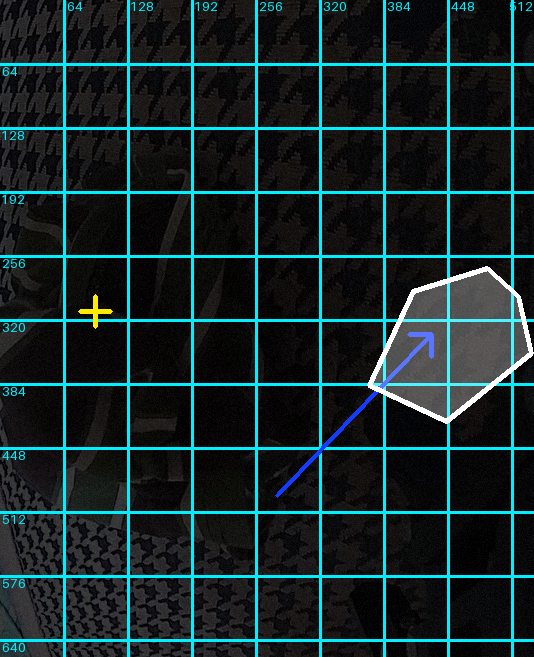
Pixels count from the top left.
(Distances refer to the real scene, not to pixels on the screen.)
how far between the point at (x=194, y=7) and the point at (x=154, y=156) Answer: 0.072 m.
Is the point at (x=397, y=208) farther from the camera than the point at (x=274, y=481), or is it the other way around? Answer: The point at (x=274, y=481).
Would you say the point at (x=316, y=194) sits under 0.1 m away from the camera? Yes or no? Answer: No.
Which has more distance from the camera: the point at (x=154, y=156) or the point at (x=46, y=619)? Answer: The point at (x=46, y=619).
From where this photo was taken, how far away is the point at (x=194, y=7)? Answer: 0.224 m.
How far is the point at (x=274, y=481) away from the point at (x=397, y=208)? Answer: 0.144 m.
